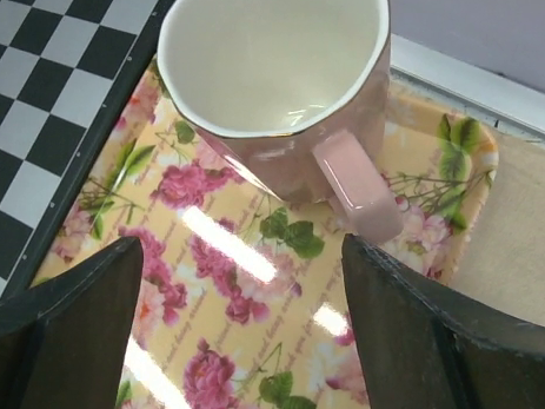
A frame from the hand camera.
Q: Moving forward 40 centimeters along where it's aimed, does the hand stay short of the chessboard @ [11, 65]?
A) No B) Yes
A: A
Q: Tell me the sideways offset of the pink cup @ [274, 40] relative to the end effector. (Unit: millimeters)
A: 14 millimeters right
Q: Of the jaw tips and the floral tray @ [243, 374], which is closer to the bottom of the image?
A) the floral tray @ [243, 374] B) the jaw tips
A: A
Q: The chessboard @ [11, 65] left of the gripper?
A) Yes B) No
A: A
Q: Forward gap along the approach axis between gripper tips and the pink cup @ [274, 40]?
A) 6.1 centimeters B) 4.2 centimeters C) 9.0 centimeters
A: C
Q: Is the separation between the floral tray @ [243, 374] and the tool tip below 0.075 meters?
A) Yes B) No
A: B
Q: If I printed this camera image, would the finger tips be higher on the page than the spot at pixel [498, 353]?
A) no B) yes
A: B
